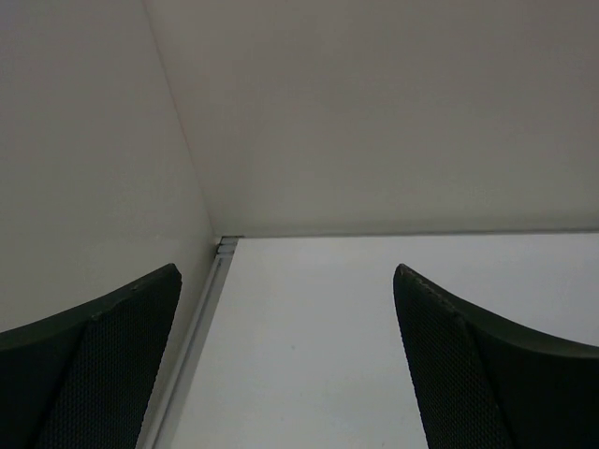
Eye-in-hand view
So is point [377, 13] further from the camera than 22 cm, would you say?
yes
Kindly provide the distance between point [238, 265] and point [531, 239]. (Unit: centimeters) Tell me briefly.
Straight line: 60.7 cm.
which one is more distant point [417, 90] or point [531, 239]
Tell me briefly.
Looks like point [531, 239].
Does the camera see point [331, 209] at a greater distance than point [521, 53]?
yes
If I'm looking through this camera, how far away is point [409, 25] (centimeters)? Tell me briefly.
Around 53.7 cm.
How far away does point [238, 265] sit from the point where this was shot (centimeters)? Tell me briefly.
Point [238, 265] sits about 77.0 cm away.
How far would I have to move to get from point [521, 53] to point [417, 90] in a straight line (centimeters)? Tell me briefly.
Around 15.6 cm.
